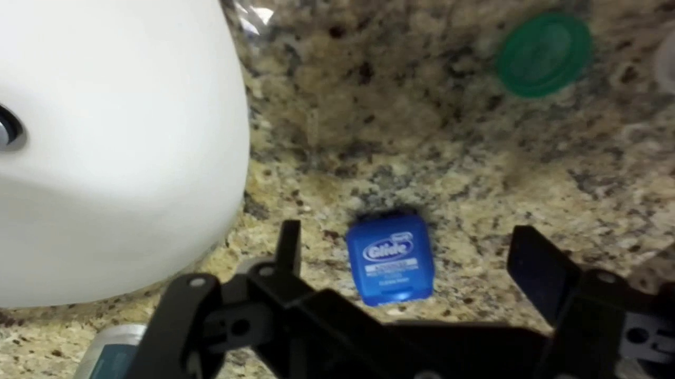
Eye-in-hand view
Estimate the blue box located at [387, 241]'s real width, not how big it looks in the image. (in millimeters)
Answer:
I'd say 40 mm.
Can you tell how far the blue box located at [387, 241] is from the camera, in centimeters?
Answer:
It's about 18.7 cm away.
